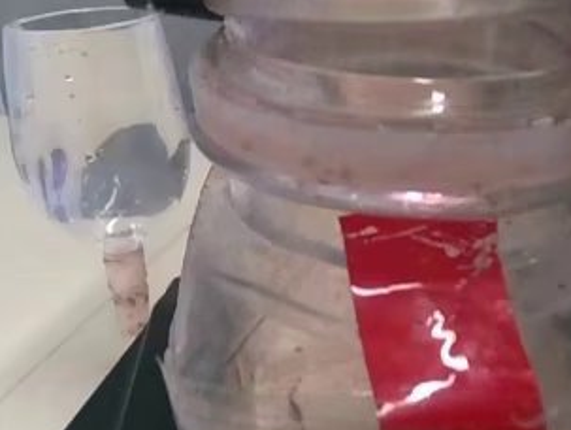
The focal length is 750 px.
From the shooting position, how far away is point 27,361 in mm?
370

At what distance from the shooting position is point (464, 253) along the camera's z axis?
6.0 cm

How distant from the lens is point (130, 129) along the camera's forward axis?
0.934ft

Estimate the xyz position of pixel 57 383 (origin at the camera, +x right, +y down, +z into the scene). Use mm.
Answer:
(-107, 79, 353)

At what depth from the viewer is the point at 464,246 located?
0.06m

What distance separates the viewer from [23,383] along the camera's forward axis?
35.5 cm

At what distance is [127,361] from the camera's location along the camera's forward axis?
0.240ft

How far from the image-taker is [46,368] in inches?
14.36

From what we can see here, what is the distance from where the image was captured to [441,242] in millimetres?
60

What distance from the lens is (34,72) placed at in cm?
27.1
